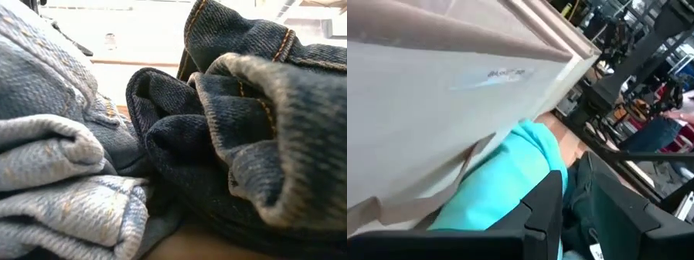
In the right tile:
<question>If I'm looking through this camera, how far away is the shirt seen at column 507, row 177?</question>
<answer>27.5 cm</answer>
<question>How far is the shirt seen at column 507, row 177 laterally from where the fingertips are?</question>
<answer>5.9 cm left</answer>
